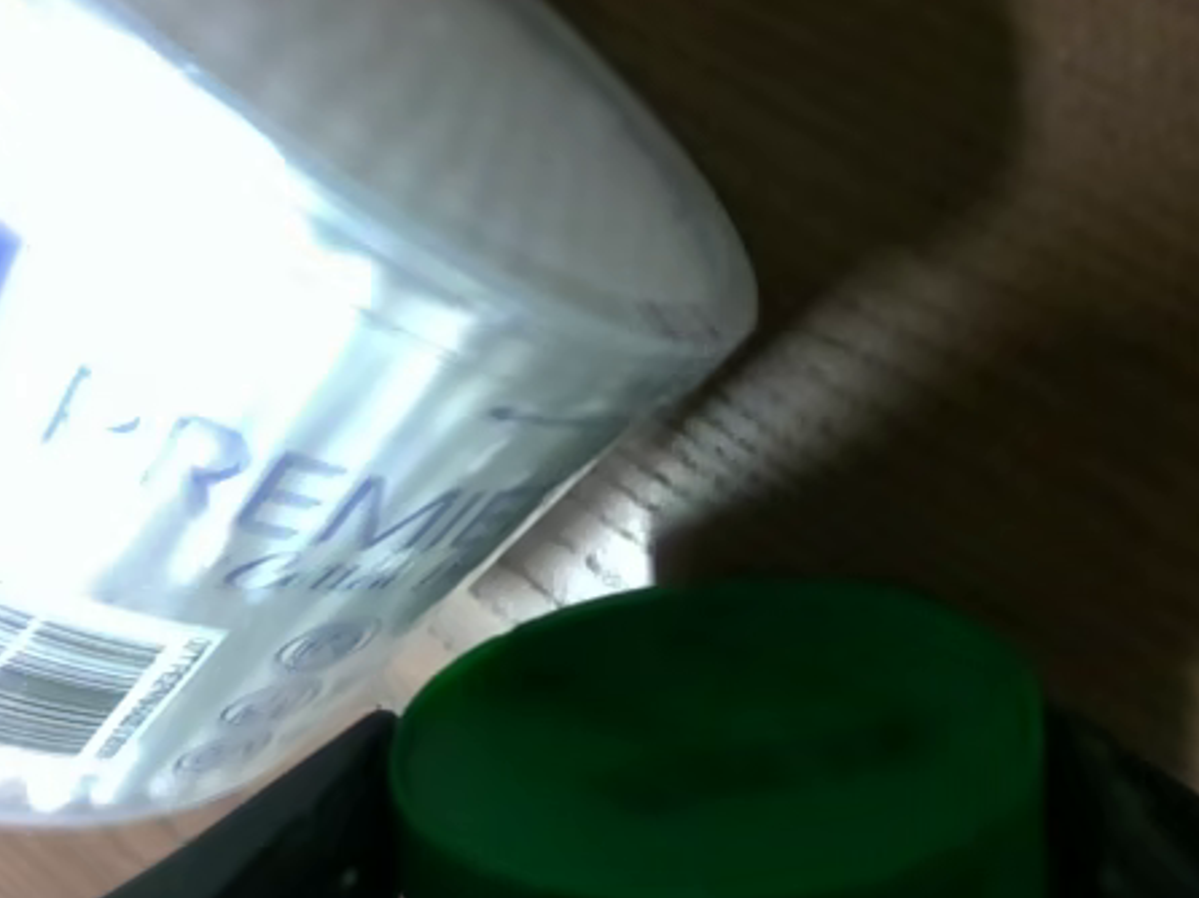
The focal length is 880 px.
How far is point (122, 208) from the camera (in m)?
0.052
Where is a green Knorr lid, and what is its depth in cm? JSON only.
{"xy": [719, 767], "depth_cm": 8.2}
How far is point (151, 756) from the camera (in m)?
0.082
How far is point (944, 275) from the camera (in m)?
0.107
